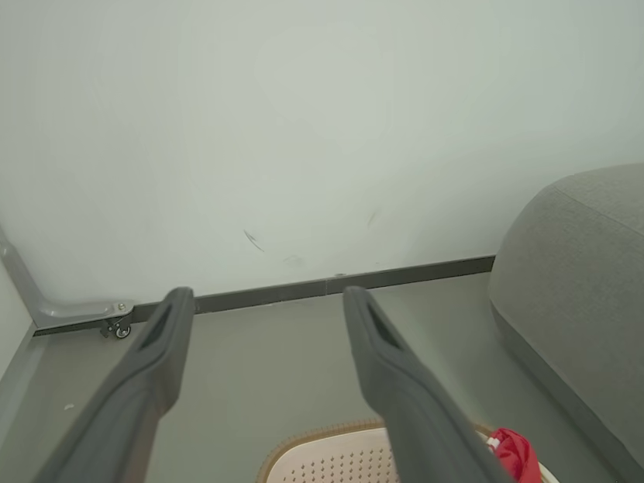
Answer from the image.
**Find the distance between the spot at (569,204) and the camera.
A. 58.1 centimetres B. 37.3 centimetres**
A

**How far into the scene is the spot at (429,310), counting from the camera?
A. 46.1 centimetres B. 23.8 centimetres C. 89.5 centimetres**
C

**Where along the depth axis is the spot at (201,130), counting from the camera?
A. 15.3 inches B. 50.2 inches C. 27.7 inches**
C

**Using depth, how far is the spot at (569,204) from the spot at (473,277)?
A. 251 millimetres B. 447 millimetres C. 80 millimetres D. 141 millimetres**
B

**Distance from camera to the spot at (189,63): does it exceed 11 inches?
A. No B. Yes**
B

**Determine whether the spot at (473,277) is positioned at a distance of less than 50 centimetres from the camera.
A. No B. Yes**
A

